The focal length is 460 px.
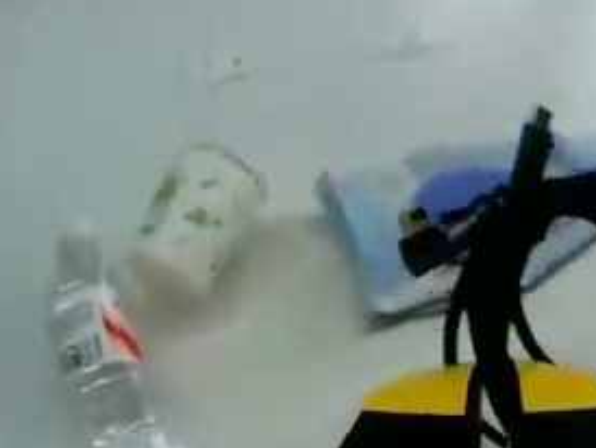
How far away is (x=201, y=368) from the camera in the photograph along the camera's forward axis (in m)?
0.268

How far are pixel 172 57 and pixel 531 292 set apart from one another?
42.8cm

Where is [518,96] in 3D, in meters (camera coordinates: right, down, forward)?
(0.219, -0.129, 0.414)

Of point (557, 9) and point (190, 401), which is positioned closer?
point (190, 401)

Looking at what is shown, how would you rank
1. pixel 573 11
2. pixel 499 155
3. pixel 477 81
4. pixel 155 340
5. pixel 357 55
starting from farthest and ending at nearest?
1. pixel 573 11
2. pixel 357 55
3. pixel 477 81
4. pixel 499 155
5. pixel 155 340

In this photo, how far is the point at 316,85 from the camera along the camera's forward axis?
43.5 cm

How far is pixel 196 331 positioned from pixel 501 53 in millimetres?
438

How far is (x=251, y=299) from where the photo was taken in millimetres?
296

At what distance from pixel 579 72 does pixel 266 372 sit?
0.471 m

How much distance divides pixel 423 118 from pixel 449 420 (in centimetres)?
35.5

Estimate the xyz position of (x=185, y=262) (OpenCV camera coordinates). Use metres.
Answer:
(-0.065, 0.022, 0.260)

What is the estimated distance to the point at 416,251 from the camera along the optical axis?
12.5 cm

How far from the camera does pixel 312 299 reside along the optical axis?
0.292m

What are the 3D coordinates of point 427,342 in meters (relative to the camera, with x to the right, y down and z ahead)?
(0.074, 0.072, 0.266)

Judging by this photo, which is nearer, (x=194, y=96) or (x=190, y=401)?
(x=190, y=401)

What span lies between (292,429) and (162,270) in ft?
0.361

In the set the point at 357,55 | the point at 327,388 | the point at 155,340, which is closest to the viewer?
the point at 327,388

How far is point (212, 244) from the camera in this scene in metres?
0.270

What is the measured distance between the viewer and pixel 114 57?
49.5 cm

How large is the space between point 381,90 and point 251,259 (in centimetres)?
21.9

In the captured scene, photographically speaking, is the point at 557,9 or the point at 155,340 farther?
the point at 557,9

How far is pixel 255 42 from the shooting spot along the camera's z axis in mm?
496

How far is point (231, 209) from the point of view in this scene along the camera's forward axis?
0.279 meters
